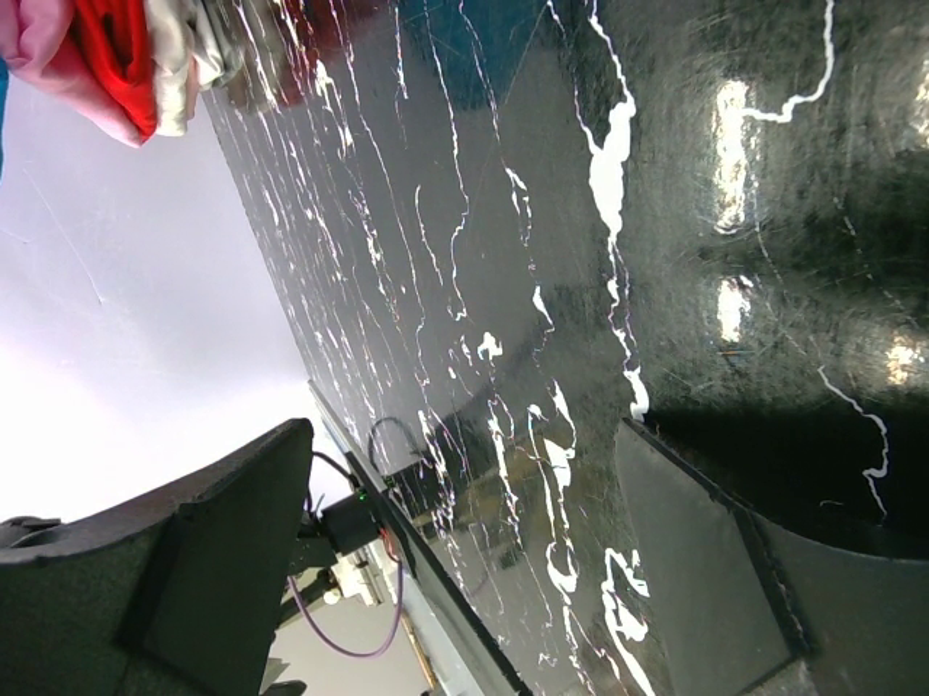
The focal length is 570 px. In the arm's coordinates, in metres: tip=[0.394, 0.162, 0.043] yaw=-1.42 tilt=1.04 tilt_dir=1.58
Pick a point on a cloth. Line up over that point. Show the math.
Cloth: pixel (39, 54)
Where the gripper would land: (576, 375)
Offset right in the picture ≈ -0.416 m
Offset up in the picture ≈ 0.010 m
Picture right, in the arm's axes = (cos(yaw), sin(yaw)) = (cos(-1.42), sin(-1.42)) = (0.150, -0.989)
Picture up, in the arm's axes = (-sin(yaw), cos(yaw)) = (0.989, 0.150)
Move = offset right * picture right + offset up * picture up = -0.416 * (0.150, -0.989) + 0.010 * (0.989, 0.150) = (-0.053, 0.413) m
New position = tip + move = (0.394, 0.162) + (-0.053, 0.413) = (0.341, 0.575) m
Length of the move = sqrt((-0.053)^2 + 0.413^2) = 0.416 m
Lined up before moving (within 0.02 m)? 0.416 >= 0.02, so no
